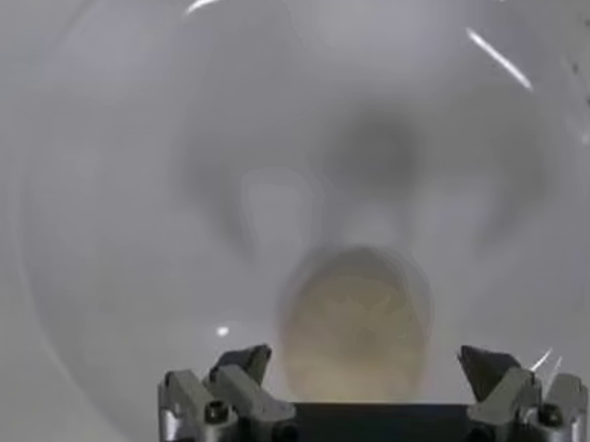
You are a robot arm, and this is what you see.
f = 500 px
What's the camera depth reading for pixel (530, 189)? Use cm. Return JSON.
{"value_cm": 28.6}
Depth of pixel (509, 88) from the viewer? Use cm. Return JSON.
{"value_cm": 28.1}
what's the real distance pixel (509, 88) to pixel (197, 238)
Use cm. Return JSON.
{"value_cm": 19.7}
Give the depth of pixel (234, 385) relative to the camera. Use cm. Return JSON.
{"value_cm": 16.8}
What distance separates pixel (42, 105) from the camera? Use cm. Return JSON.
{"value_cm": 27.0}
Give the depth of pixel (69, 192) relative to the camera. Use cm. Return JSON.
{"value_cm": 27.8}
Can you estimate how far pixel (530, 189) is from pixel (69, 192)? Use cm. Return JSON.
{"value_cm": 25.8}
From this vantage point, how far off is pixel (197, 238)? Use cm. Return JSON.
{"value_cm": 28.6}
